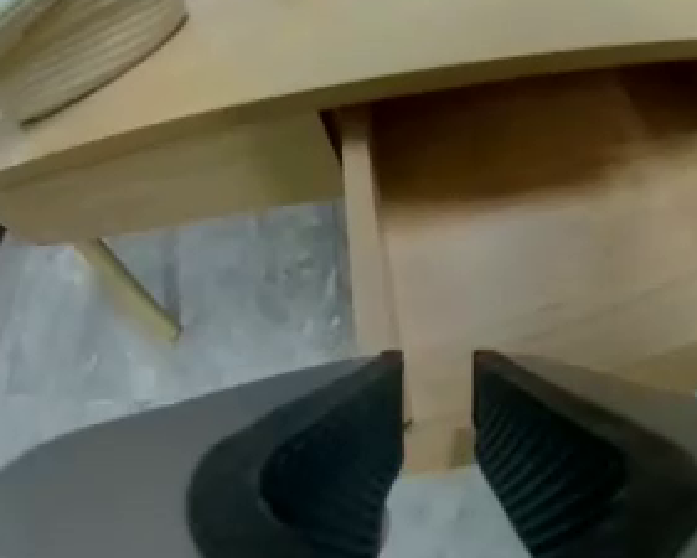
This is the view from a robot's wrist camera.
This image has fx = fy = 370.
Input: I want to know how far point (x=169, y=321) is from the camera. Round it.
Output: 68 cm
Input: Can you see whether the drawer seen at (x=581, y=226) or point (x=375, y=135) is farther from the camera?
Output: point (x=375, y=135)
Input: What is the true 3D distance from the drawer seen at (x=581, y=226) to point (x=534, y=234)? Round it.
Output: 4 cm
